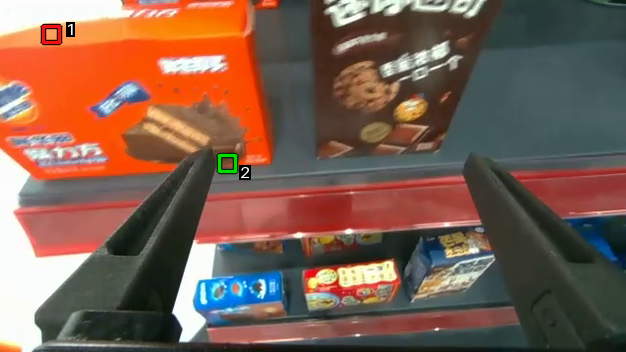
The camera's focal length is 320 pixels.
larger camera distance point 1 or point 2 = point 2
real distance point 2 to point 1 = 11.6 centimetres
